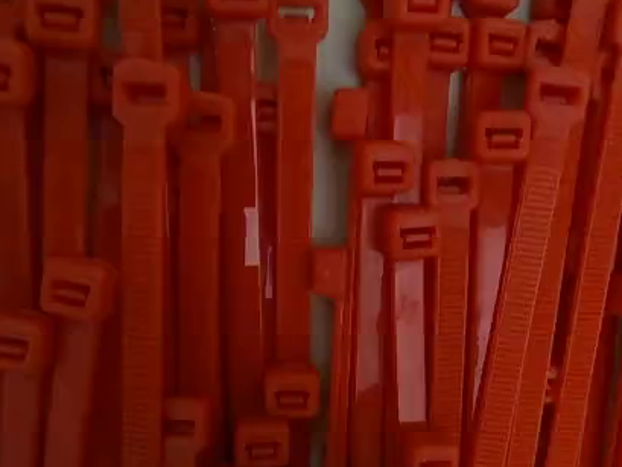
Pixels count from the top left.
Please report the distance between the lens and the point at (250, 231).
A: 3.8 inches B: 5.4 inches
A
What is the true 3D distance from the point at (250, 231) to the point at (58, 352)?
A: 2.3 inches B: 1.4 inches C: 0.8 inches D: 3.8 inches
B
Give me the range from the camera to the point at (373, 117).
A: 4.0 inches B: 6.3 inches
A
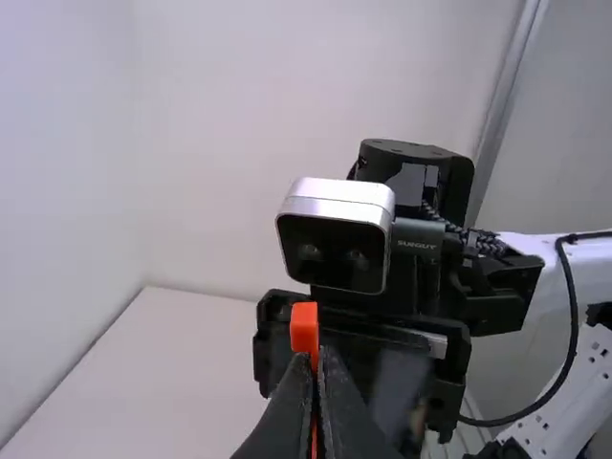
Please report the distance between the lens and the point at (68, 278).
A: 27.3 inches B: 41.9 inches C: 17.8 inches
A
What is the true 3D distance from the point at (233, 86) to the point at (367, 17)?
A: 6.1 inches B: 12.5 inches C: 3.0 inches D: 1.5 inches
B
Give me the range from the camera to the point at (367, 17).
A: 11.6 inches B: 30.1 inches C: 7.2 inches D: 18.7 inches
B
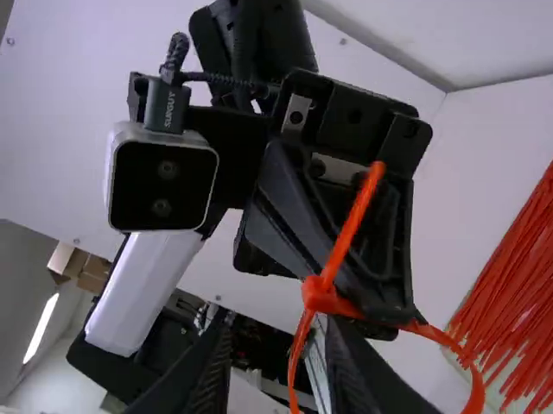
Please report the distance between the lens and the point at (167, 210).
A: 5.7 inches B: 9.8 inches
A
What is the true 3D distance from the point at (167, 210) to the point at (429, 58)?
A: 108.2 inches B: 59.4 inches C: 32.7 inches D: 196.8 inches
C
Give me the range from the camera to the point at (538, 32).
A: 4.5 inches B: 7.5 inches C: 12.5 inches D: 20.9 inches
D
